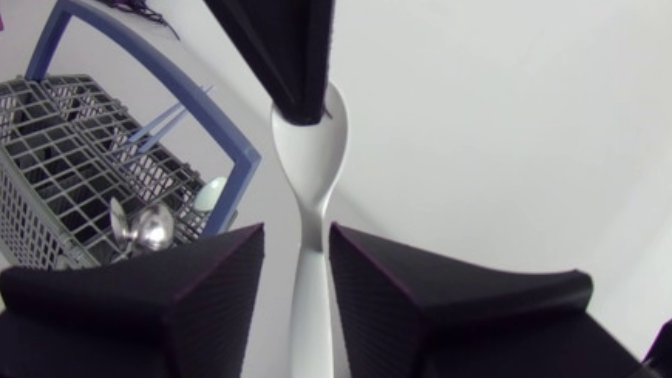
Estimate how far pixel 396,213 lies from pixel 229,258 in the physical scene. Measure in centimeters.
73.3
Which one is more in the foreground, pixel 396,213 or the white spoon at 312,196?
white spoon at 312,196
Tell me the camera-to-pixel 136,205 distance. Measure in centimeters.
22.4
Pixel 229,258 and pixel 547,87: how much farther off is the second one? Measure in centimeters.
55.1
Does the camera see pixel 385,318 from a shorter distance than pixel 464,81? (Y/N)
Y.
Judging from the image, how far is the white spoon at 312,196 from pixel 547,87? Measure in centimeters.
71.0
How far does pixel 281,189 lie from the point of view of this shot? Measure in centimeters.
64.9
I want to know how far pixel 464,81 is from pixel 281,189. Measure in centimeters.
43.5
